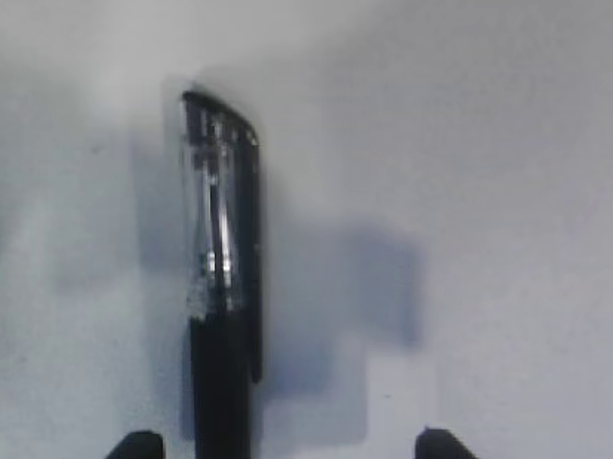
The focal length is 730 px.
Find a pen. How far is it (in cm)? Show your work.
Pixel: (221, 145)
Opposite edges: (193, 381), (260, 379)
Span in the image = √((260 - 193)² + (381 - 379)²) = 67 px
True span ≈ 1.2 cm
Distance from the camera = focal length · true span / span in the image = 730 · 1.2 / 67 = 13.1 cm
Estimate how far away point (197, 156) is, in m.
0.120
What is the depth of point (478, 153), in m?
0.127
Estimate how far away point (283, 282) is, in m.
0.129
